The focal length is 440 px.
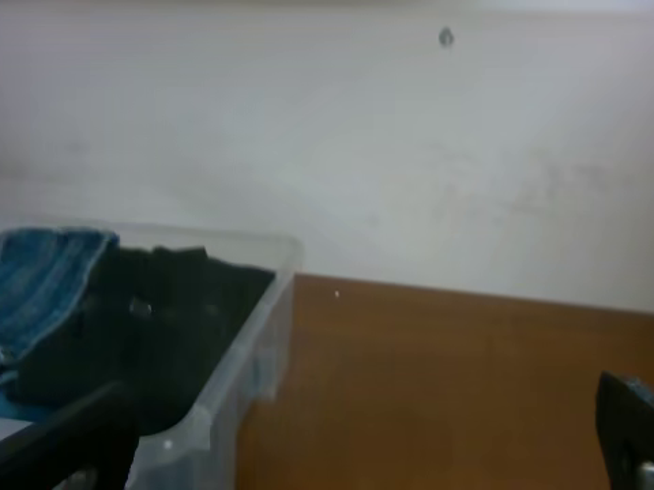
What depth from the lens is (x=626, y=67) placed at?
19.31 inches

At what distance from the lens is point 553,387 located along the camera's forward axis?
1.487ft

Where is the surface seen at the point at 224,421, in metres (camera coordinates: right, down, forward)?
(-0.068, 0.118, 0.298)

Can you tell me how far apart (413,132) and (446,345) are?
273mm

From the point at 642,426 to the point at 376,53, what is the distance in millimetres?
549

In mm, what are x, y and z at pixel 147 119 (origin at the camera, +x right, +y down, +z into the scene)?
(-258, -182, 649)

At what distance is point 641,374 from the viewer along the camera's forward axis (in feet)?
1.543

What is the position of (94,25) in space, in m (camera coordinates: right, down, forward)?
(-0.318, -0.302, 0.615)

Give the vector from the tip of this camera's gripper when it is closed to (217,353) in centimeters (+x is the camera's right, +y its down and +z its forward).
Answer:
(-7.4, 3.5, 19.1)

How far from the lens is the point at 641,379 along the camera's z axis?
1.527 ft

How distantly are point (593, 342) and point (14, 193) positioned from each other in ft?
2.949

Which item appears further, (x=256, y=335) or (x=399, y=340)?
(x=399, y=340)

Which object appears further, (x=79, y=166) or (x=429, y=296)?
(x=79, y=166)

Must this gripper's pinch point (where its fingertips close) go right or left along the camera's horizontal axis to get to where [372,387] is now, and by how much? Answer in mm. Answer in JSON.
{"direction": "right", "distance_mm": 43}

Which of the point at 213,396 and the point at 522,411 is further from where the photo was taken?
the point at 522,411

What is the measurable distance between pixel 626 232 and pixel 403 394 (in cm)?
37.3

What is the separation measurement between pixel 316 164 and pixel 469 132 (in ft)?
0.681

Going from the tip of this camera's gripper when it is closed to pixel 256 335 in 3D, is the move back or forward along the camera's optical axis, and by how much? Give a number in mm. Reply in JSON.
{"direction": "forward", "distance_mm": 206}

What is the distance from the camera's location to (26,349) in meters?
0.343

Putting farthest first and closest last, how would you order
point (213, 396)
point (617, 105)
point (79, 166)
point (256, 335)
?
point (79, 166)
point (617, 105)
point (256, 335)
point (213, 396)

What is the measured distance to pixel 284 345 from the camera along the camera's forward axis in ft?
1.447

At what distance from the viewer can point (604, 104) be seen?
0.509 meters

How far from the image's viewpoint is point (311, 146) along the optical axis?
0.610 metres

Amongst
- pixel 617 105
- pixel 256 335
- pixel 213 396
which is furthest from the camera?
pixel 617 105

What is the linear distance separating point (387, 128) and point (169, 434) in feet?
1.523

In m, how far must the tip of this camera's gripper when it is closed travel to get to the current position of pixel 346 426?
0.335

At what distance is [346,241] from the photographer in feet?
2.135
